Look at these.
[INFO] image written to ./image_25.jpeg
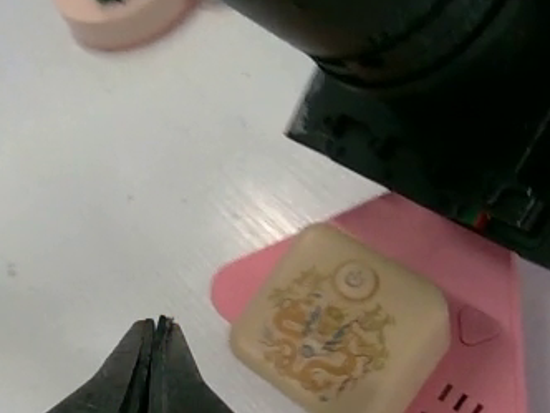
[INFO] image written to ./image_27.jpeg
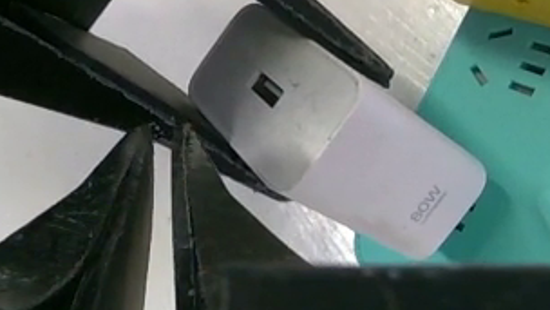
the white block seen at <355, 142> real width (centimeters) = 3.1
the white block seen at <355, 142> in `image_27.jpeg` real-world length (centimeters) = 7.3
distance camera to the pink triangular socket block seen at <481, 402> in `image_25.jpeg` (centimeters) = 24.0
